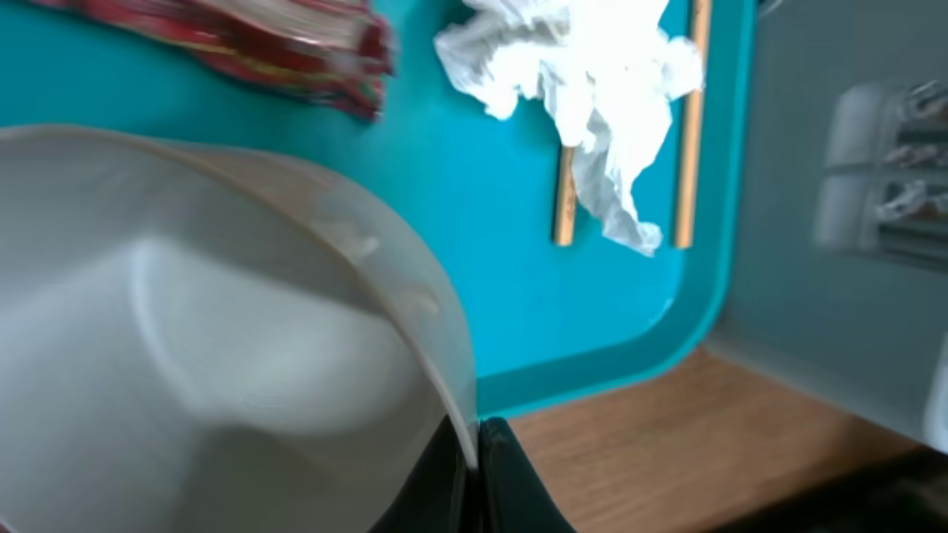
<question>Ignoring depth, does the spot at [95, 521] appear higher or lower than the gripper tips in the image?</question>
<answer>lower</answer>
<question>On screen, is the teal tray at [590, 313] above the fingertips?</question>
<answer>yes</answer>
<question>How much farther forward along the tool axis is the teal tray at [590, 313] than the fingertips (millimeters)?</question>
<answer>122 millimetres</answer>
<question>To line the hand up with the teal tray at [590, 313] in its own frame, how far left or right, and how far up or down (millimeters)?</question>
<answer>right by 54 millimetres, down by 46 millimetres</answer>
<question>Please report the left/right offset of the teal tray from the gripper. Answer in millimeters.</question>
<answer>right by 54 millimetres</answer>
